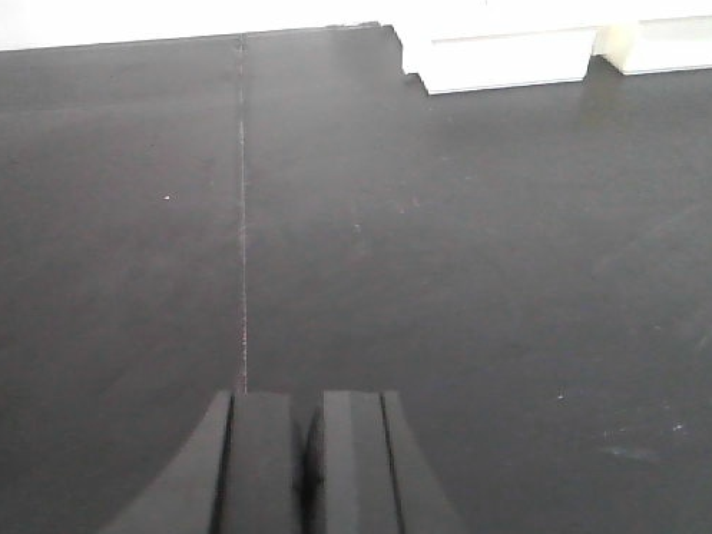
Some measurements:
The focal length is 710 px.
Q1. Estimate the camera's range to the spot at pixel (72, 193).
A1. It's 465 millimetres away.

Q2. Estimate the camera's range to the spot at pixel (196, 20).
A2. It's 733 millimetres away.

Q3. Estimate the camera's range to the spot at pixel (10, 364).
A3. It's 331 millimetres away.

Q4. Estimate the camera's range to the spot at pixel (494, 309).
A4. It's 353 millimetres away.

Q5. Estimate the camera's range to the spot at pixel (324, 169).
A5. It's 483 millimetres away.

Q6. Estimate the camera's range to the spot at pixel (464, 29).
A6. It's 553 millimetres away.

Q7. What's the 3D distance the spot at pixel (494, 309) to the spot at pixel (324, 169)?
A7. Close to 181 millimetres.

